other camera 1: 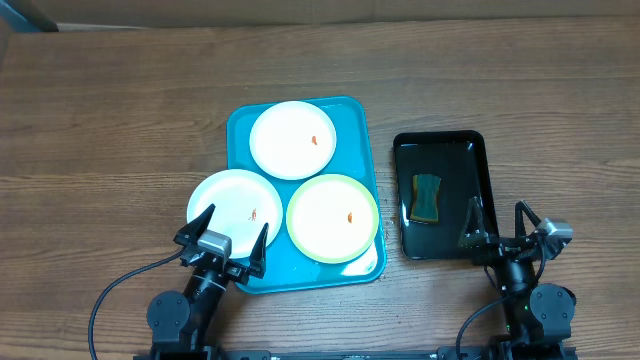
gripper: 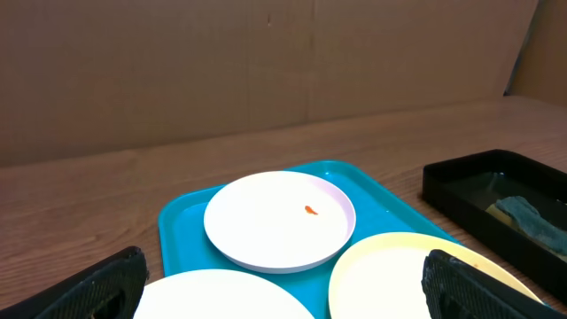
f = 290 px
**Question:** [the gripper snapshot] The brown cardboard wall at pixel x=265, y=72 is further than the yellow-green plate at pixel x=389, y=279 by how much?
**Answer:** 306 millimetres

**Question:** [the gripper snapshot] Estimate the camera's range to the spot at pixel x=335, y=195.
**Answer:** 399 millimetres

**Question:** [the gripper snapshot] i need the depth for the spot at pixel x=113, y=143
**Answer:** 556 millimetres

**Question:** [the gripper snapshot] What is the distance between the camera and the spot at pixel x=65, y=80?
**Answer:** 480 millimetres

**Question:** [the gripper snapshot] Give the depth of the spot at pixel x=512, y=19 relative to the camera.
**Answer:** 766 millimetres

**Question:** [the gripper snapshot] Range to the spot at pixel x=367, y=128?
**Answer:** 659 millimetres

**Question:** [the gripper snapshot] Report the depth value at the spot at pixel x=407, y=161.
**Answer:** 521 millimetres

